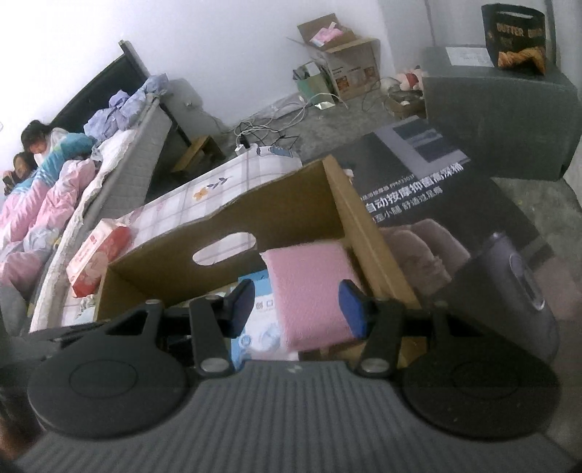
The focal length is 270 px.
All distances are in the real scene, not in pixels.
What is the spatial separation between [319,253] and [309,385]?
204mm

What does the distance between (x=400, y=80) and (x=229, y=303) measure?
1325 millimetres

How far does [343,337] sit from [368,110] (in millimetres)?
1327

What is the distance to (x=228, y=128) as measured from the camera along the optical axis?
1772 millimetres

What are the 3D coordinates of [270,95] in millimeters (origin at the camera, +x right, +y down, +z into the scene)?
(-166, -852, 1653)

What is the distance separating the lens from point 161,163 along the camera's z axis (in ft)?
4.66

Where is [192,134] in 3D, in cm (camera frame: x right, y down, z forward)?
(-72.9, -63.2, 175.9)

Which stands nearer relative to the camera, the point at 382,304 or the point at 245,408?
the point at 245,408

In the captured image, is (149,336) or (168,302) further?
(168,302)

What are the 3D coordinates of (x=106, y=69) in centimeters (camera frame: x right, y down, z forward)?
(-124.4, -101.9, 124.6)

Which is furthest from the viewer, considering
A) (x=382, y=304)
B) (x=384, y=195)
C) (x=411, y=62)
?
(x=411, y=62)

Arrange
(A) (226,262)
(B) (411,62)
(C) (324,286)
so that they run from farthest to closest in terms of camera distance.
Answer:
(B) (411,62)
(A) (226,262)
(C) (324,286)

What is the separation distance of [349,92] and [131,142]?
115.8 cm

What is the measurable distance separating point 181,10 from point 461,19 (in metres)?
1.50

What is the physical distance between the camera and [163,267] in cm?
28.5

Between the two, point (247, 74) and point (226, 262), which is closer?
point (226, 262)

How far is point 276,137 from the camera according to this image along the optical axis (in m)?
1.47

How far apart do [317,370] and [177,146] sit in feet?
6.25

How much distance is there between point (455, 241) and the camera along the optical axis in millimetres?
296

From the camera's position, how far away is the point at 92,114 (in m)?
1.42

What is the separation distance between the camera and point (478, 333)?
2.50 inches

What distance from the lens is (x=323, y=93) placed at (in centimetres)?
139.2

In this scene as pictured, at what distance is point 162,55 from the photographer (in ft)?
4.35
